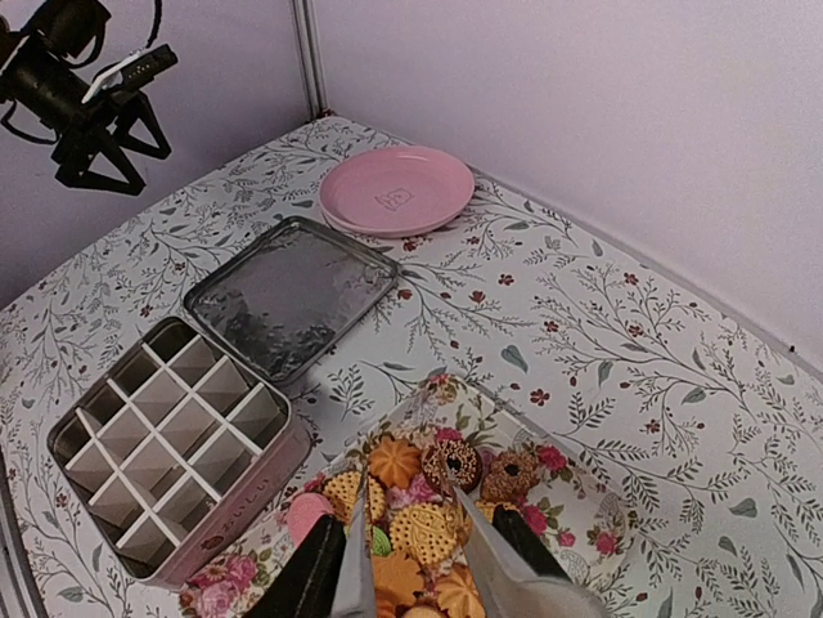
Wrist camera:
**Can you tell me whether the golden swirl cookie located at (421, 533) or the tin lid is closer to the gripper's fingertips?**
the golden swirl cookie

**Using the pink cookie located at (298, 514) as the baseline, is the tin lid farther from the camera or closer to it?**
farther

**Is the robot's gripper left of the pink cookie located at (298, 514) in this frame?**
no

